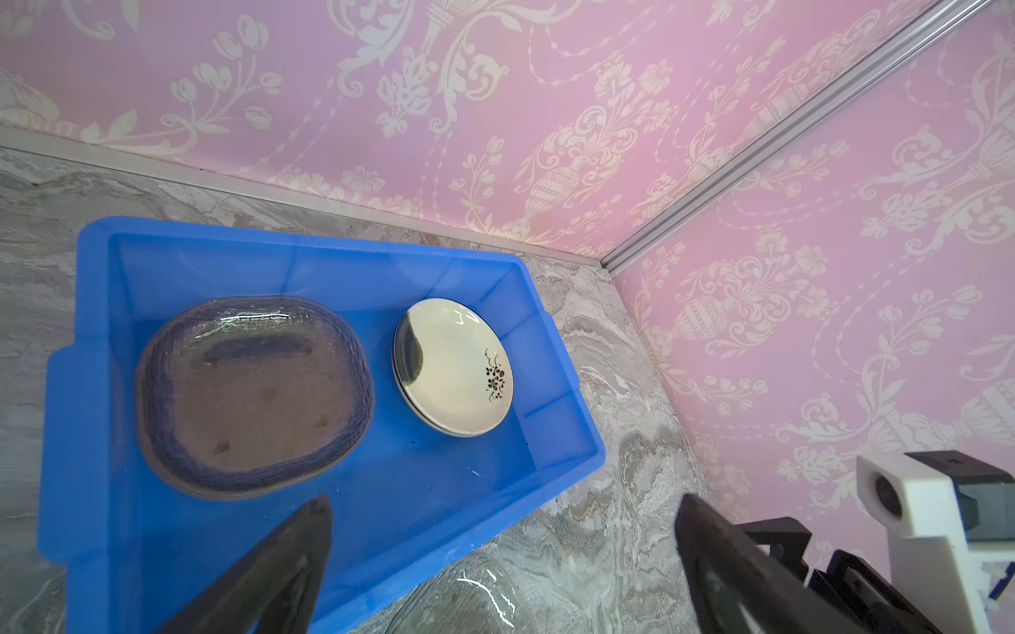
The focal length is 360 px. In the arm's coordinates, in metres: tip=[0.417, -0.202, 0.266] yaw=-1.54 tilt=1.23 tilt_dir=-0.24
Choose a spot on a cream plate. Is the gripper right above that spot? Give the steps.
Cream plate: at (449, 357)
Going straight down, the gripper lands at: (287, 580)
Error right in the picture ≈ 0.099 m
Error up in the picture ≈ 0.194 m
Picture right, in the arm's axes = (cos(yaw), sin(yaw)) = (cos(-1.54), sin(-1.54)) = (0.031, -1.000)
Picture up, in the arm's axes = (-sin(yaw), cos(yaw)) = (1.000, 0.031)
Move = error right · picture right + error up · picture up = 0.099 · (0.031, -1.000) + 0.194 · (1.000, 0.031) = (0.197, -0.093) m
Goal = tip + move = (0.417, -0.202) + (0.197, -0.093) = (0.614, -0.295) m
Distance to move = √(0.197² + (-0.093)²) = 0.218 m
Lined up (within 0.02 m)? 0.218 ≥ 0.02, so no
